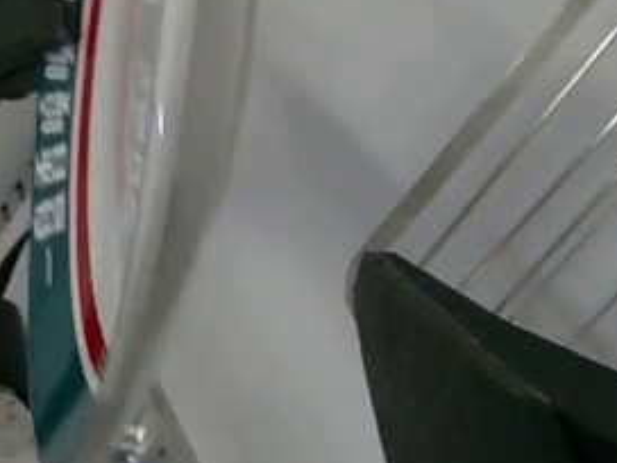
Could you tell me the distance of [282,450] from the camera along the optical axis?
1.809ft

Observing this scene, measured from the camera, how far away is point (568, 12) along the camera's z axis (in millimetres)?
399

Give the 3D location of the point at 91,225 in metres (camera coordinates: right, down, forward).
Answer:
(-0.061, -0.001, 0.246)

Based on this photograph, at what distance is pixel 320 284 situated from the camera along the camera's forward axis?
22.53 inches

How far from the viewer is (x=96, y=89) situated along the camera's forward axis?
261 mm

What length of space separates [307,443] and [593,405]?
46.3 centimetres

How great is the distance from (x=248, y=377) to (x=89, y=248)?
35.6 cm

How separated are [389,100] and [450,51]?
5.0 cm

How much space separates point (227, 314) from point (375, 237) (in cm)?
17.3

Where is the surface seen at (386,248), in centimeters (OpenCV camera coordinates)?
(4.1, 0.8, 50.3)

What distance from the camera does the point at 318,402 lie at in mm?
544

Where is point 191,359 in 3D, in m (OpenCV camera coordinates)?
(-0.083, 0.089, 0.632)

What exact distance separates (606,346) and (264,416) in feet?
0.72

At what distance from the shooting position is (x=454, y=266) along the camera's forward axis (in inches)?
20.16

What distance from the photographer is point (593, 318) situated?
445 mm

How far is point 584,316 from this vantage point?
455 mm

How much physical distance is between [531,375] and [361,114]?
507mm

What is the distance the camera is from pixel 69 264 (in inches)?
9.87
